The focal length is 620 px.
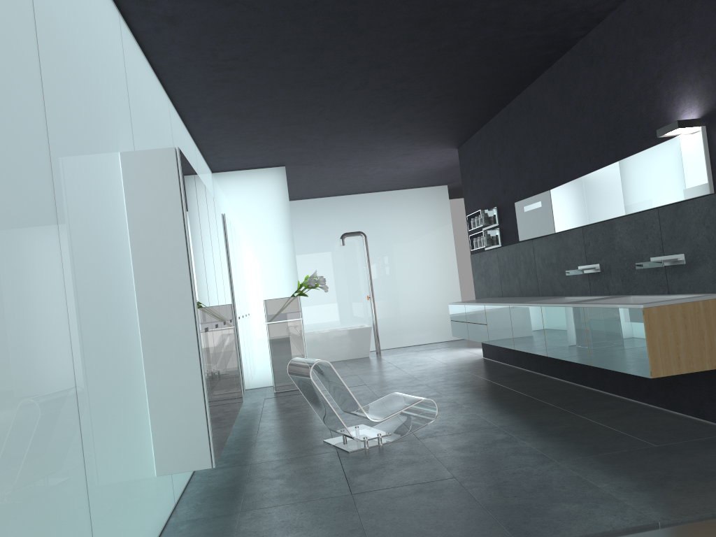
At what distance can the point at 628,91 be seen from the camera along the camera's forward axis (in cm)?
577

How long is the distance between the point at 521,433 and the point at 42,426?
13.8ft

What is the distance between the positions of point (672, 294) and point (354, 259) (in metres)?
9.81

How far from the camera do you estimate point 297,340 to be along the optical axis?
9.96 metres

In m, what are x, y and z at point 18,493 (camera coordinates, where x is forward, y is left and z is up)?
(2.17, 1.19, -0.74)

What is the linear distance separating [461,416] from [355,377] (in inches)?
162

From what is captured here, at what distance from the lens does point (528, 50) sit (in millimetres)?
6645

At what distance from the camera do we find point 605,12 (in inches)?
232

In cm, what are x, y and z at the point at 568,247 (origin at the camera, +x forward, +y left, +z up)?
(731, -248, 41)

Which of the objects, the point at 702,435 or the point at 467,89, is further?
the point at 467,89

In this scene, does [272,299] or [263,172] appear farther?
[263,172]

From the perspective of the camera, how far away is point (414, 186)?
14794 mm

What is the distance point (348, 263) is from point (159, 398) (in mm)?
10686

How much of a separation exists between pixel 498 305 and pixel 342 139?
3619mm

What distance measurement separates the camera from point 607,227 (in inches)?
252

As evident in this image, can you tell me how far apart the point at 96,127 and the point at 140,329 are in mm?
1341

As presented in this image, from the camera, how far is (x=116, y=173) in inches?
161

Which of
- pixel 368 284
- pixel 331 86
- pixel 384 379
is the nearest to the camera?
pixel 331 86

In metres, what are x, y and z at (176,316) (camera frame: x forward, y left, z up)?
(4.23, 1.24, -0.23)

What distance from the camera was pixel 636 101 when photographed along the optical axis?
5674 millimetres

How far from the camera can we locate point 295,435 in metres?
6.57

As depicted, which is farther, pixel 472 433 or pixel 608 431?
pixel 472 433

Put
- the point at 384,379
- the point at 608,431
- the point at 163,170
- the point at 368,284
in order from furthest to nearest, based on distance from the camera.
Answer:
the point at 368,284, the point at 384,379, the point at 608,431, the point at 163,170
